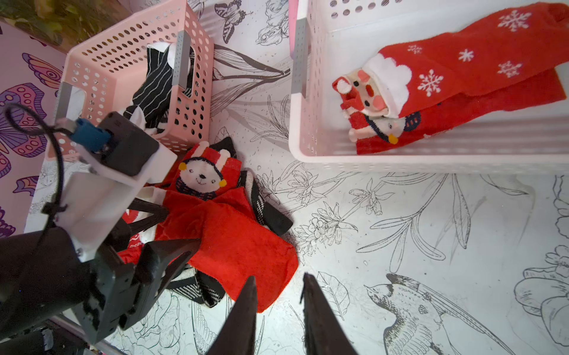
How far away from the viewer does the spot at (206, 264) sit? 23.5 cm, roughly.
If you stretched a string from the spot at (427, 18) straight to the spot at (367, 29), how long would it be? Best guess: 6.7 cm.
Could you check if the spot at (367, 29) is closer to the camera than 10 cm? No.
